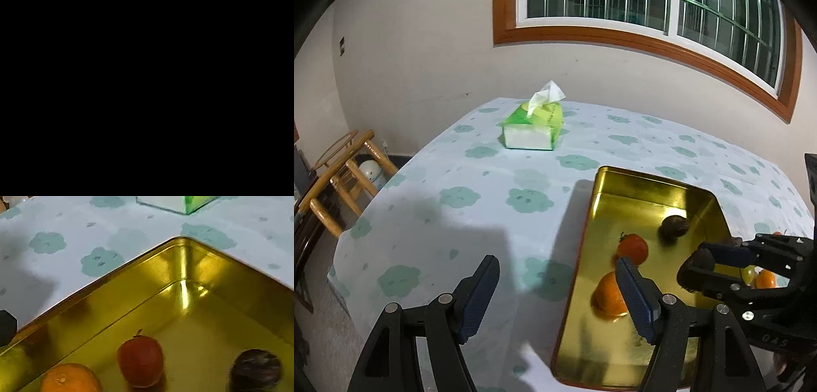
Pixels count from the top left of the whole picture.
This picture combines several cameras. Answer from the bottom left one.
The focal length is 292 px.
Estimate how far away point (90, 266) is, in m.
0.306
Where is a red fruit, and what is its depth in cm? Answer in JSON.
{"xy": [141, 361], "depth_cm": 18.5}
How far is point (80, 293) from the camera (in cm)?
20.2
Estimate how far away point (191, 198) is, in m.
0.341
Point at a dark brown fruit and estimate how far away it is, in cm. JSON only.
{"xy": [255, 373], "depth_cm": 16.8}
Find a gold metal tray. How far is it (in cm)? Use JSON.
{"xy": [191, 290], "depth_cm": 25.3}
